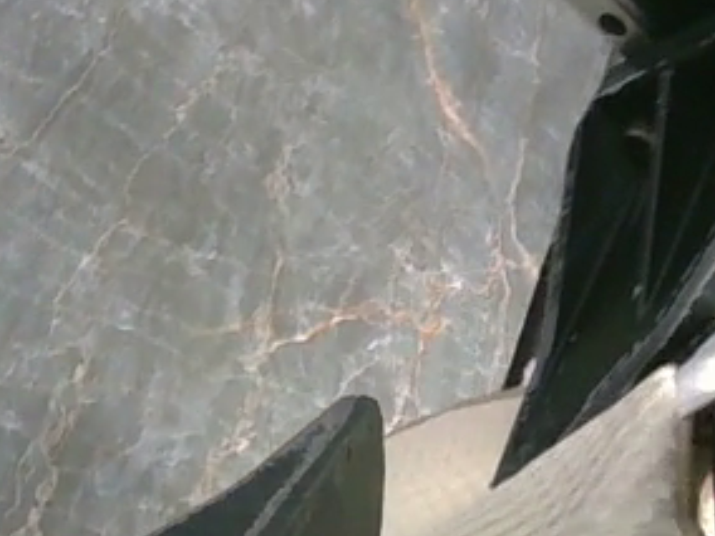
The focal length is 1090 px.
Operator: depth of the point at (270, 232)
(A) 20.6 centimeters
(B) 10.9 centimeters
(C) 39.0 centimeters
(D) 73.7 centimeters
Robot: C
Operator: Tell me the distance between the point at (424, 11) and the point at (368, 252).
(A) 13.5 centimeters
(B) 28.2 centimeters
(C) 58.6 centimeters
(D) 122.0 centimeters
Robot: A
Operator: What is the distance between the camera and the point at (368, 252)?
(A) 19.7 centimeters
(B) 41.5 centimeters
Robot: B
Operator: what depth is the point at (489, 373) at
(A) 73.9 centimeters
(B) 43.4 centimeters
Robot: B
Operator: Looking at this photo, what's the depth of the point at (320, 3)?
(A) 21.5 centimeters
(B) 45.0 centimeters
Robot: B
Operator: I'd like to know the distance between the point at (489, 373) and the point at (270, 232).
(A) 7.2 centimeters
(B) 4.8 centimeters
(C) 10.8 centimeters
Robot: C
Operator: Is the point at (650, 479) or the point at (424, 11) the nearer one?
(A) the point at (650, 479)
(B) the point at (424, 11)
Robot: A
